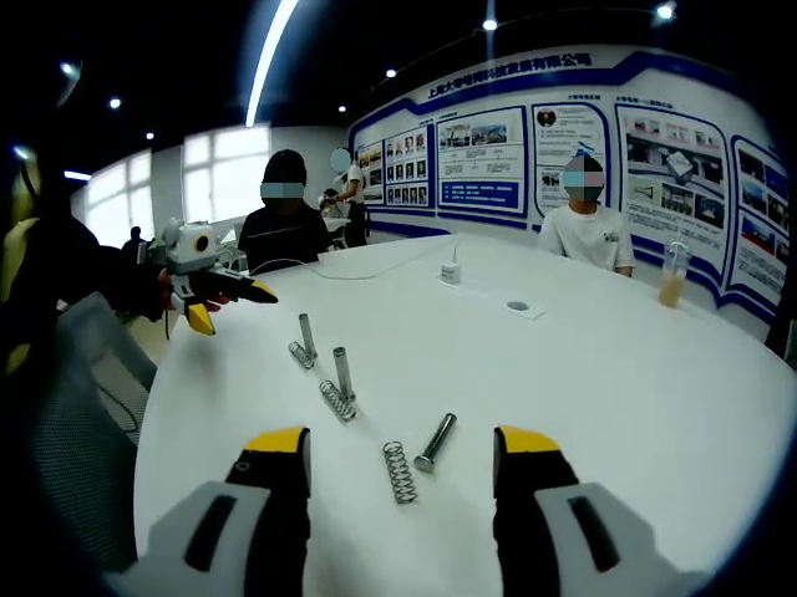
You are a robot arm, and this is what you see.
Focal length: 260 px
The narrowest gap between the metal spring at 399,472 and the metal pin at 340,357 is 7 cm.
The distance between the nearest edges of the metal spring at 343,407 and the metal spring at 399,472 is 4 cm.
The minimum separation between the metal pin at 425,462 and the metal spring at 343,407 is 7 cm.
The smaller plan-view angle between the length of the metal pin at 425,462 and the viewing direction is 28°.
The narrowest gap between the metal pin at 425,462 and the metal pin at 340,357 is 9 cm.
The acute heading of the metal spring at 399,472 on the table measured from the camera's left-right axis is 77°.
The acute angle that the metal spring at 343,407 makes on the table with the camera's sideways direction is 46°.
